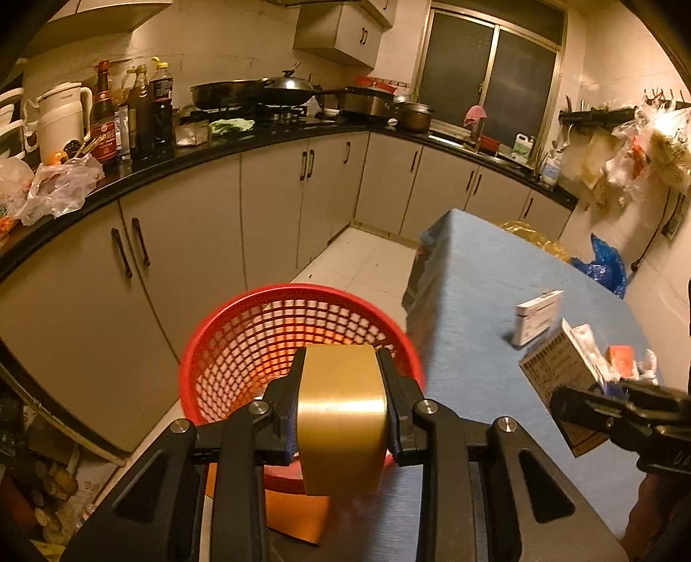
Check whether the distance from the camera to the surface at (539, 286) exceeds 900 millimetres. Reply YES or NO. NO
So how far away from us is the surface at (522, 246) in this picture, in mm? 523
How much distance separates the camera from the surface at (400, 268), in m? 1.662
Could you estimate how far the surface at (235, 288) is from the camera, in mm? 920
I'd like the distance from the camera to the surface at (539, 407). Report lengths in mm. 204
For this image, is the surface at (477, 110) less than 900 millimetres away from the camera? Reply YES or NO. NO
